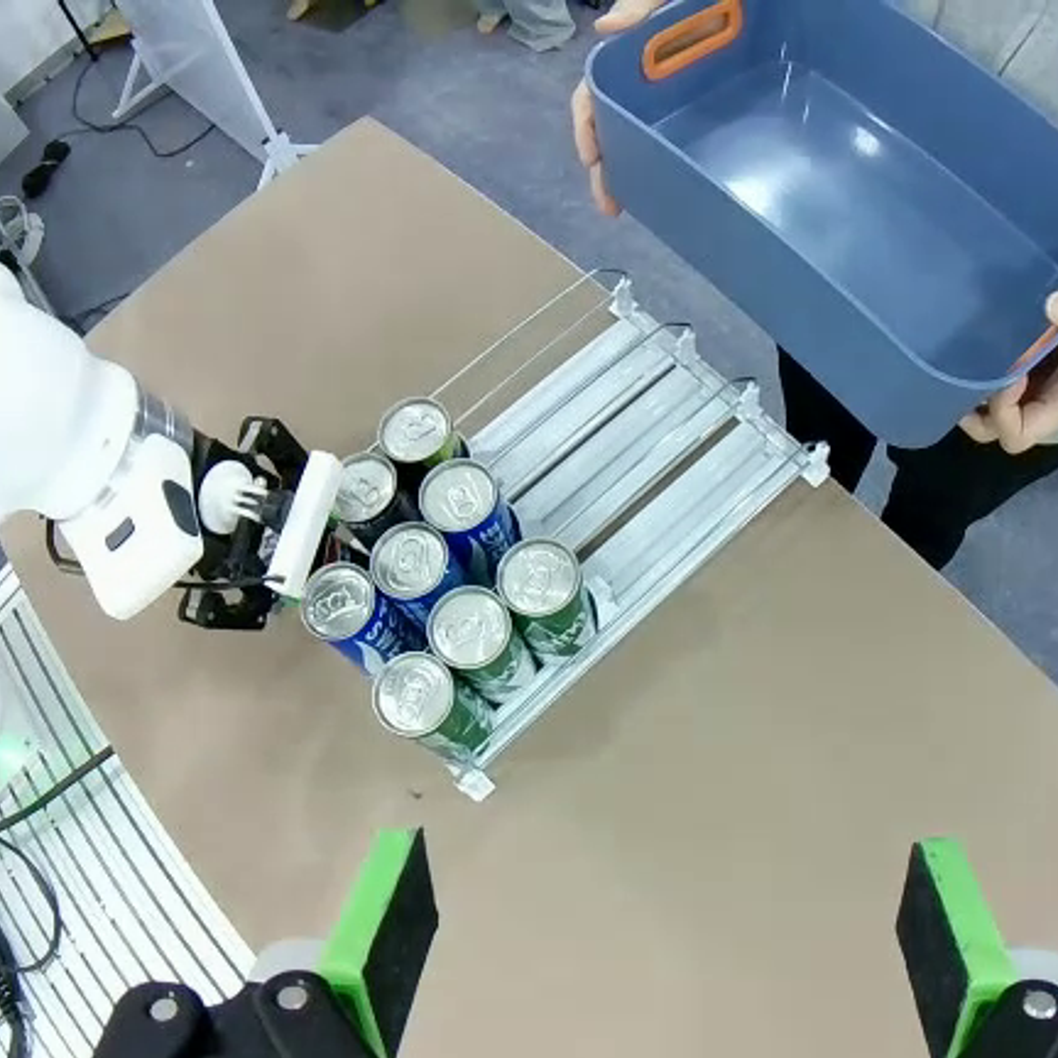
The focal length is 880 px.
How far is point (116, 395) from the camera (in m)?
0.377
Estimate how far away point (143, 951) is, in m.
0.724
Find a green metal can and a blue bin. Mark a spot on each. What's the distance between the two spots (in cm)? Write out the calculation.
Green metal can: pixel (471, 630), depth ≈ 52.7 cm
Blue bin: pixel (858, 182), depth ≈ 50.3 cm
Offset across the image ≈ 37.1 cm
Depth offset = 52.7 - 50.3 = 2.4 cm
Total distance = sqrt(offset across the image^2 + depth offset^2) = sqrt(37.1^2 + 2.4^2) = 37.2 cm
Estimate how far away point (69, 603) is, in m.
0.691
